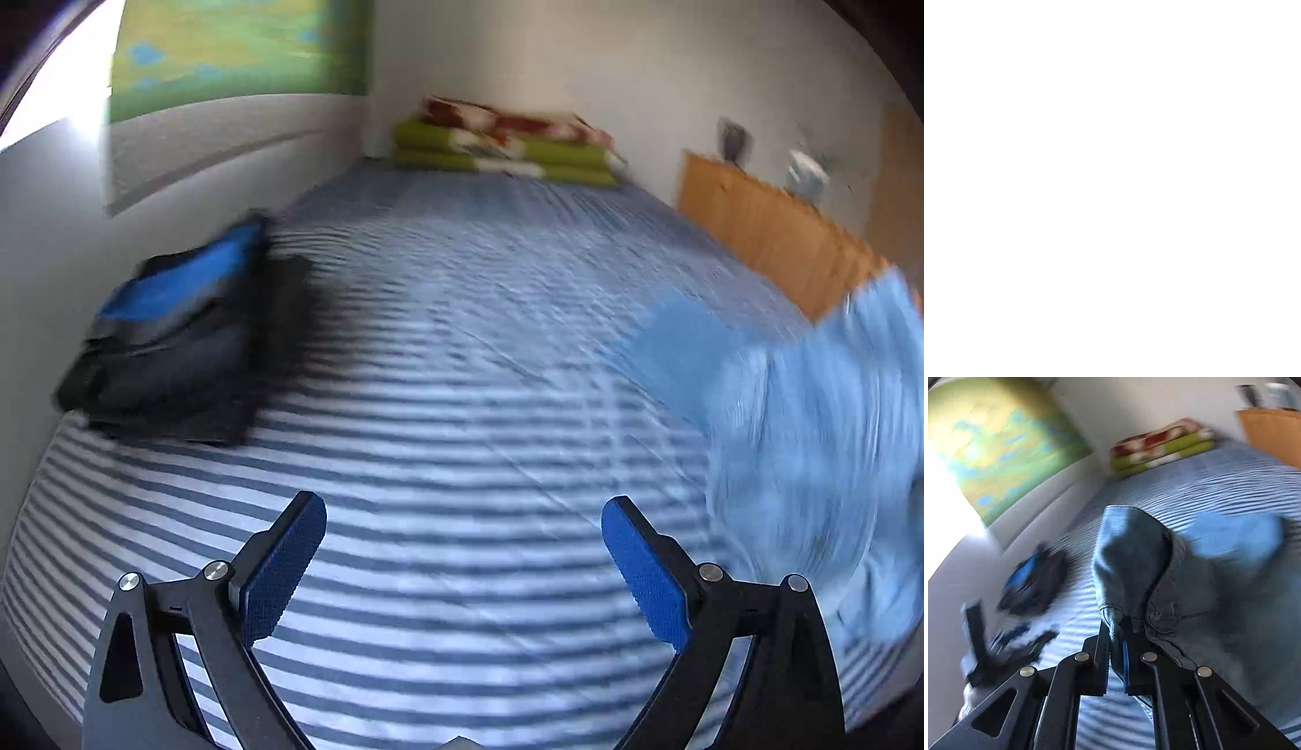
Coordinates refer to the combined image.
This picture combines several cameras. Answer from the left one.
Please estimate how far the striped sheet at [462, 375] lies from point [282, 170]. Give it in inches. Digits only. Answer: 37.2
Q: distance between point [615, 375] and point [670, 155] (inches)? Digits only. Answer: 61.1
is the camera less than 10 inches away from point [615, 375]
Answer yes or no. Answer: No.
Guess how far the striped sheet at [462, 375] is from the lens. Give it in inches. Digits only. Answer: 14.2
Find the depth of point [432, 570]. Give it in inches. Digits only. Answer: 8.8
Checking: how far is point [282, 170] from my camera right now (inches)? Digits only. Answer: 32.2
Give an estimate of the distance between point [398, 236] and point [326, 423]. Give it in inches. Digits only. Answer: 18.2
